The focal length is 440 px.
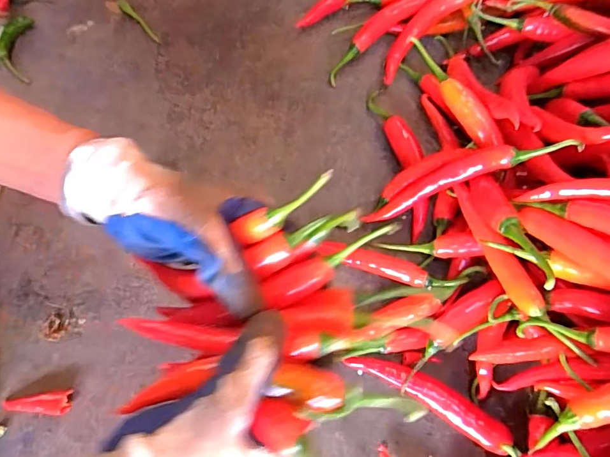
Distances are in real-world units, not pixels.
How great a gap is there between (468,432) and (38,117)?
0.368 m

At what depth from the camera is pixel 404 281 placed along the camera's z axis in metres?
0.358

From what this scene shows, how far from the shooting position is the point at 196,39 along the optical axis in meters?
0.450

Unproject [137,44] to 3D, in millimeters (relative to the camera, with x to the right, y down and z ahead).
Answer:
(-172, -190, 447)

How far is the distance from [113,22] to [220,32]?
0.374 ft

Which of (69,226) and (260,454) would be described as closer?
(260,454)

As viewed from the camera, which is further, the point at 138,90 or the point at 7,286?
the point at 138,90

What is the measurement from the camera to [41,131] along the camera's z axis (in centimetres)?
26.8

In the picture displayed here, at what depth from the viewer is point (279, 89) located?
1.414 ft

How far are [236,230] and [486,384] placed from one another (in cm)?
22.9

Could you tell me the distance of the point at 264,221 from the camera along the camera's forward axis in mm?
255

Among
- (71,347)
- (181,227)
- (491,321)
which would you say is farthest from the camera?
(71,347)

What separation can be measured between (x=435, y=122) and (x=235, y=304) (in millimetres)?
274

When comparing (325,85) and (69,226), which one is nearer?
(69,226)

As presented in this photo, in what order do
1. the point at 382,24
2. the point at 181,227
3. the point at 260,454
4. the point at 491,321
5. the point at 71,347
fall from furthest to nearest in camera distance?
the point at 382,24 > the point at 71,347 > the point at 491,321 > the point at 181,227 > the point at 260,454

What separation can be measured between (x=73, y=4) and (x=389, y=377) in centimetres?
49.3

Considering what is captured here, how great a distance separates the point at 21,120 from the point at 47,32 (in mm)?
254

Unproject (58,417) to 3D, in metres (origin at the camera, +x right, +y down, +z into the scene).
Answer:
(-0.195, 0.149, 0.343)

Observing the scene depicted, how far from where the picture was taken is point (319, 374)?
23.6cm

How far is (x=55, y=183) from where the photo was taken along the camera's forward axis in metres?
0.270

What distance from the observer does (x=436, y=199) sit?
0.378 metres

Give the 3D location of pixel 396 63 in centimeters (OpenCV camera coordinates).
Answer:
(8.9, -16.0, 42.3)

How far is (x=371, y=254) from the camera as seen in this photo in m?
0.366
